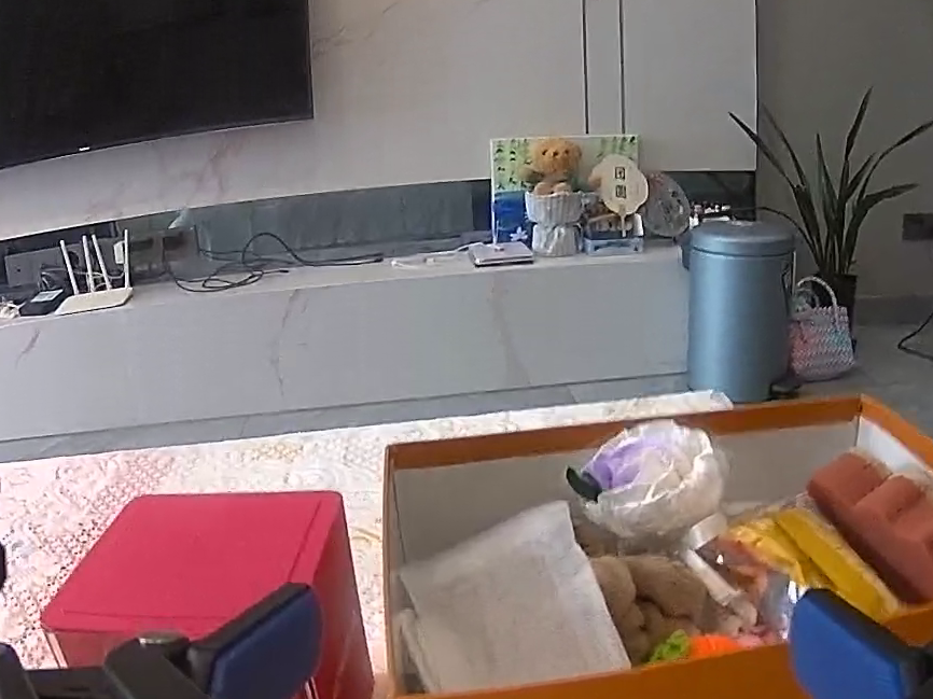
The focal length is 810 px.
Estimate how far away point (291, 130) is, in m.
1.850
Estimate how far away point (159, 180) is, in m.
1.821
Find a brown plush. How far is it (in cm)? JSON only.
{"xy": [645, 581], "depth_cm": 36.3}
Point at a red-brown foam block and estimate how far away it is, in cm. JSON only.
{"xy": [894, 516], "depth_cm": 34.8}
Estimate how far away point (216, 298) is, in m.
1.725
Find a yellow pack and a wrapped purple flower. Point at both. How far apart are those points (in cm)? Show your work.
Yellow pack: at (808, 548), depth: about 36.6 cm
Wrapped purple flower: at (645, 466), depth: about 39.5 cm
Gap across the image: about 8.4 cm
Depth gap = 39.5 - 36.6 = 2.9 cm
Straight-line distance = sqrt(gap across the image^2 + depth gap^2) = sqrt(8.4^2 + 2.9^2) = 8.9 cm
